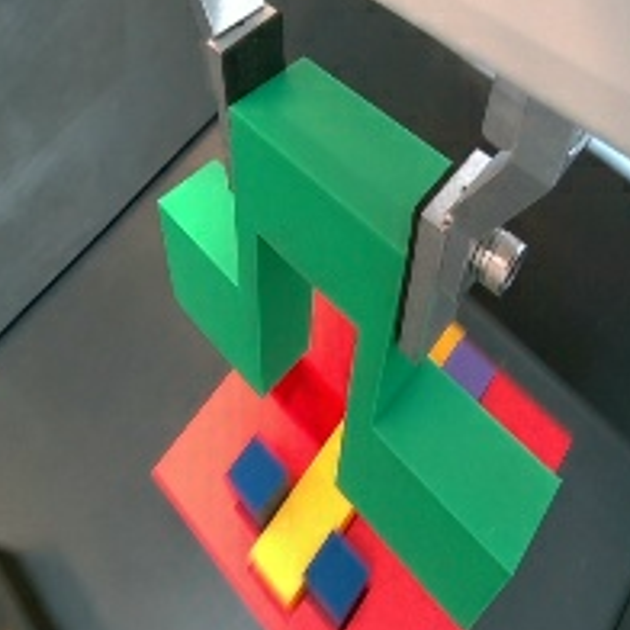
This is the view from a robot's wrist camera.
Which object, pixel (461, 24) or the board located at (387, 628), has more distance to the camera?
board located at (387, 628)
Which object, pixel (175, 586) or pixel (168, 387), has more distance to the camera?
pixel (168, 387)
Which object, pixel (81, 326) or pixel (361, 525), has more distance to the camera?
pixel (81, 326)
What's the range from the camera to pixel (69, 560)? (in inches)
16.2
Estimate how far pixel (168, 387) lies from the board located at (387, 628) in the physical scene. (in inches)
9.9
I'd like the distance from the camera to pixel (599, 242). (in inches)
14.9
